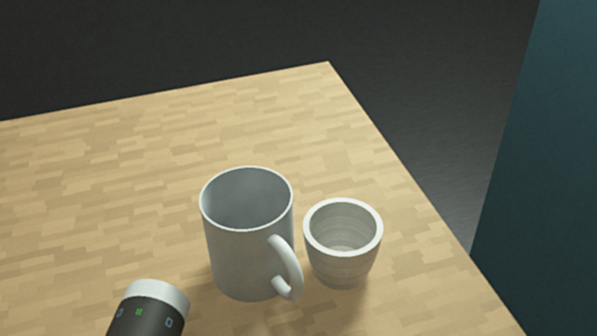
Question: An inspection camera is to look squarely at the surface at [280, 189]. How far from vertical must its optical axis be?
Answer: 90°

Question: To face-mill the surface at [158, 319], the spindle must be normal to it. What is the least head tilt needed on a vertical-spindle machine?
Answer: 34°

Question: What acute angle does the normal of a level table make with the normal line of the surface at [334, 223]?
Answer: 82°

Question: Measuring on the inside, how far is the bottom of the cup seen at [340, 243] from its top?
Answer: 48 millimetres

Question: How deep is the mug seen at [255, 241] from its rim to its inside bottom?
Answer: 83 millimetres

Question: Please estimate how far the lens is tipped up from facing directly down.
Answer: 49°

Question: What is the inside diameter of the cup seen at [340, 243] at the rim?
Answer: 55 millimetres

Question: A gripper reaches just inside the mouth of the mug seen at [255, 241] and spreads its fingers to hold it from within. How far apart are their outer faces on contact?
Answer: 69 millimetres

